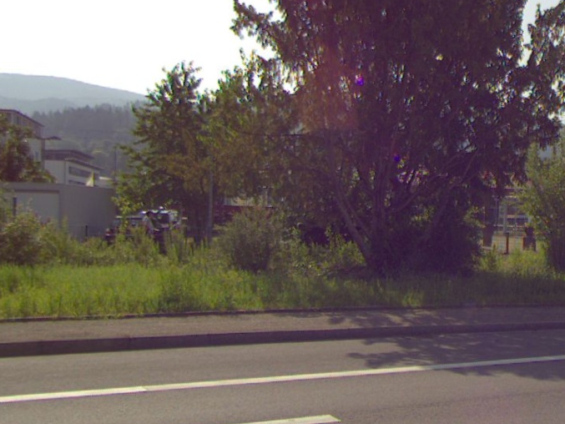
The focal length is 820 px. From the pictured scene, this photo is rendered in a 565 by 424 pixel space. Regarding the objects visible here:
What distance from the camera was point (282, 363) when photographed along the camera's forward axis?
30.7 ft

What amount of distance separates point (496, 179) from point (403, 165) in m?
2.50

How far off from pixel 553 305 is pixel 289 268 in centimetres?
553

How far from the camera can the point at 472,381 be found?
7925 millimetres

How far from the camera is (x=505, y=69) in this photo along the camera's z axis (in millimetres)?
17101

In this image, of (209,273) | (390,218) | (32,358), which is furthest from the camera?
(390,218)

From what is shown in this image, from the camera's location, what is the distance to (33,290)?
13.3m

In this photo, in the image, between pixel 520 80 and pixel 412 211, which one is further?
pixel 412 211

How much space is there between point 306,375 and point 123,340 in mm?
3346

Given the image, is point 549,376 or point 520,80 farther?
point 520,80

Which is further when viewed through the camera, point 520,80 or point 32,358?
point 520,80

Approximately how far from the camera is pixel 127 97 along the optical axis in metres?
34.9

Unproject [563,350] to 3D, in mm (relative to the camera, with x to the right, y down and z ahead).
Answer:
(3556, 1691, 9967)

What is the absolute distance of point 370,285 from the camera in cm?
1493

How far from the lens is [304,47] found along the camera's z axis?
1598 cm

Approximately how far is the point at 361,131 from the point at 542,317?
220 inches

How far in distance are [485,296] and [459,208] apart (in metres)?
3.77

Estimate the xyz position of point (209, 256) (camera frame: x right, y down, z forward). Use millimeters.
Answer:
(-1515, 941, 18487)

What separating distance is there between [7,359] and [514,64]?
37.3 ft

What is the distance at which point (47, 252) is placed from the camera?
646 inches

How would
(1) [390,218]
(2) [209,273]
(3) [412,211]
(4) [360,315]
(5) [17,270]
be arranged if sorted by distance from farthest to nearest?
(3) [412,211] → (1) [390,218] → (2) [209,273] → (5) [17,270] → (4) [360,315]

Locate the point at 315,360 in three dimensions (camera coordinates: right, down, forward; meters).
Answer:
(0.38, 1.62, 9.40)

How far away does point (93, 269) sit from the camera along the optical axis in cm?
1506
